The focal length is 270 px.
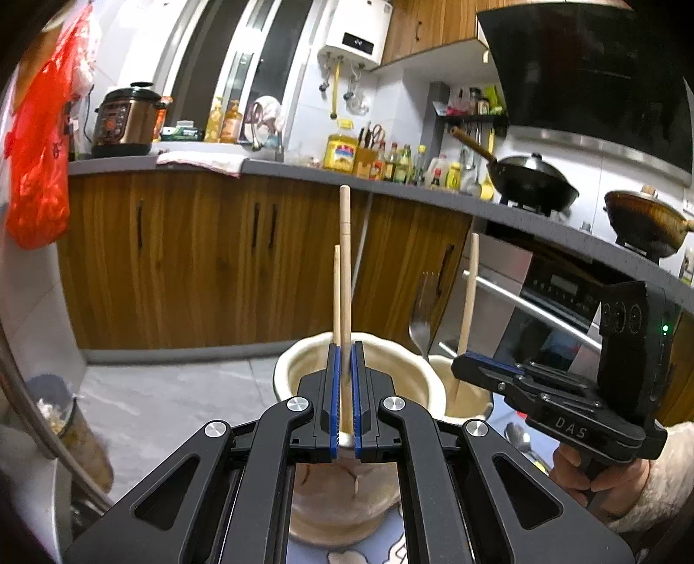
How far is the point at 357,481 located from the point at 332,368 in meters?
0.055

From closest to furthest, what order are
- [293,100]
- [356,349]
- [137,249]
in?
1. [356,349]
2. [137,249]
3. [293,100]

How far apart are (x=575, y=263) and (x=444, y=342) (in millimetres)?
431

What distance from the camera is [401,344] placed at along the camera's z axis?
0.895 m

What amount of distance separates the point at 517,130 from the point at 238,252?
50.97 inches

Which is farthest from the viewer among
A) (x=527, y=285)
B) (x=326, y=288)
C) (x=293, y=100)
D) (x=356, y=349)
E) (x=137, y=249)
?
(x=293, y=100)

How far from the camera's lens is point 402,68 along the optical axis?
1121 mm

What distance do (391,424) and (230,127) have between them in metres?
1.509

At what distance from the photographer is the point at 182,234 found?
0.735 meters

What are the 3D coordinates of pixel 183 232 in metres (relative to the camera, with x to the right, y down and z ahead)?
(-0.530, -0.175, 0.735)

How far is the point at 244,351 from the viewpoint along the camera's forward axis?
40.60 inches

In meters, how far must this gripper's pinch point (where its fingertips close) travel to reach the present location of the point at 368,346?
0.031

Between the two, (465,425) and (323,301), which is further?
(323,301)

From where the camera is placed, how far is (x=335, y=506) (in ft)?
0.327

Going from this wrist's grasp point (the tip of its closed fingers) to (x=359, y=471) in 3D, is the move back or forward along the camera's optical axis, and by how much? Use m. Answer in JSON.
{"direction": "back", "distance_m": 0.036}

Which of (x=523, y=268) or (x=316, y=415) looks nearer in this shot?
(x=316, y=415)

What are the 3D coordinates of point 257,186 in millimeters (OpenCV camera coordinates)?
(-296, -331, 802)

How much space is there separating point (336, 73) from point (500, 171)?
111.9 centimetres

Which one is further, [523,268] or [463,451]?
[523,268]

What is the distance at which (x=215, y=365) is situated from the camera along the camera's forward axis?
3.215 ft

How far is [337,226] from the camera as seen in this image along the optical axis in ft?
3.307

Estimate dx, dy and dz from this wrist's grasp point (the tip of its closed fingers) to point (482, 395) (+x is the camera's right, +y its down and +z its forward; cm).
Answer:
(10.5, 5.0, 4.5)

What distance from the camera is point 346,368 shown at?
0.387 feet

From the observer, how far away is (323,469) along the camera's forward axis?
0.316ft

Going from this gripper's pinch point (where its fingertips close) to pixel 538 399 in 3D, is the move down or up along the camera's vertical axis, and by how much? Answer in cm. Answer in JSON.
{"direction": "down", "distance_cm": 2.7}

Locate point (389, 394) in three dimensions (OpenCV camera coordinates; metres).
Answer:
(0.015, 0.038, 0.088)

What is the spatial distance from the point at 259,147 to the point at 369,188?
1.667 feet
